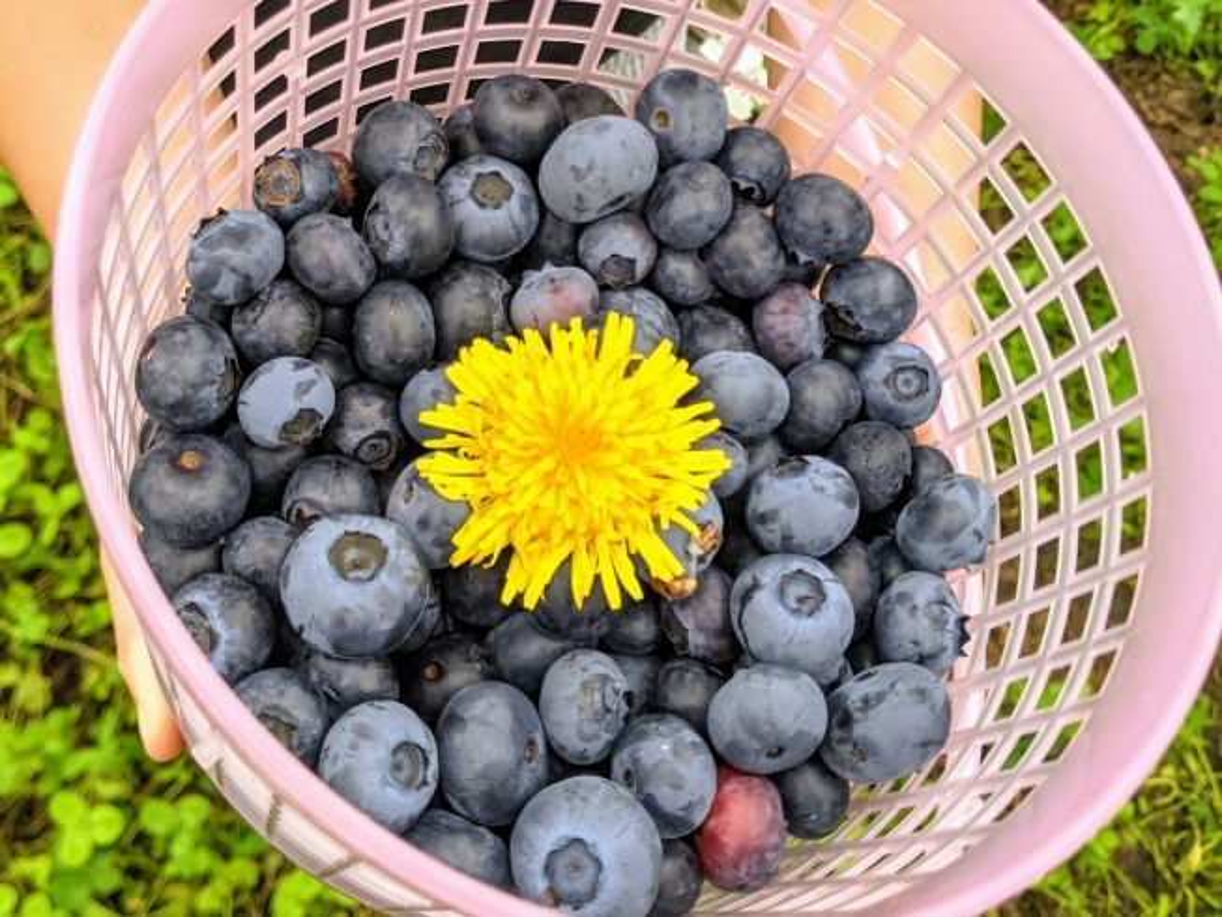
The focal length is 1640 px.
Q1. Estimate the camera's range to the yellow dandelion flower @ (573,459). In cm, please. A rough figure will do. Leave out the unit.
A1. 20

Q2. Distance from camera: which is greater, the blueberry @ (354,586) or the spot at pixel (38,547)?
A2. spot at pixel (38,547)

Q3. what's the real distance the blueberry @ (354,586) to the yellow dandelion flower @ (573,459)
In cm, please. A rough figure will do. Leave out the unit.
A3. 3

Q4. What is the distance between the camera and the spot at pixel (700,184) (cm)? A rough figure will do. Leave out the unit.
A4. 23

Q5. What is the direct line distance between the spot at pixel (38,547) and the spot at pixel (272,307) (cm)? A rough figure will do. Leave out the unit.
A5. 10

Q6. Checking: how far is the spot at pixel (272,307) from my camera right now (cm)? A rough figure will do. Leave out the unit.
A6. 21

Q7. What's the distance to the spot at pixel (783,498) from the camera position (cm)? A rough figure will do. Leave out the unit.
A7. 22

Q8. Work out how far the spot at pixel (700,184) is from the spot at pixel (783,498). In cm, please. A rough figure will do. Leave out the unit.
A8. 4

